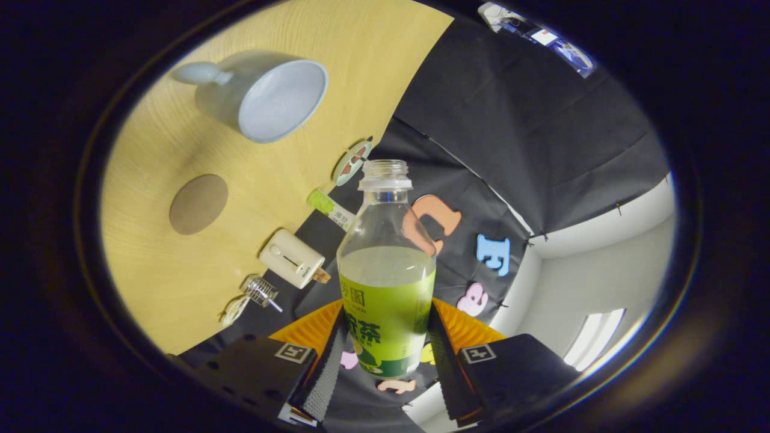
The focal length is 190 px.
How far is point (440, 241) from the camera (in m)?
0.97
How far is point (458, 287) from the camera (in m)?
0.97
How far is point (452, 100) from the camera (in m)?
0.74
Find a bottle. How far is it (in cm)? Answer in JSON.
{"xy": [386, 253], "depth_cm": 10.3}
